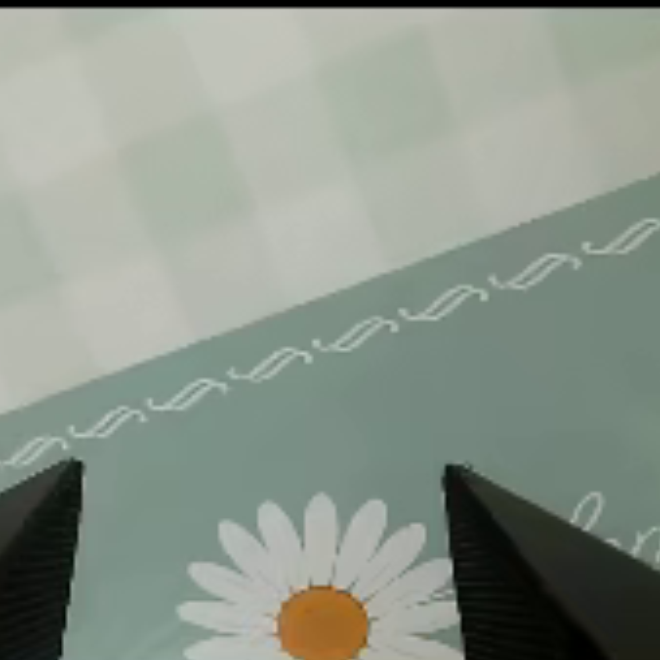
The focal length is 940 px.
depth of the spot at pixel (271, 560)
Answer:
Roughly 378mm.
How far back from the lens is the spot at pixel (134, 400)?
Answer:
Approximately 362mm.
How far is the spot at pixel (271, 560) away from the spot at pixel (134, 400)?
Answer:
Close to 86mm.
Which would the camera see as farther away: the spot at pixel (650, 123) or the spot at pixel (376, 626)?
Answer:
The spot at pixel (376, 626) is more distant.
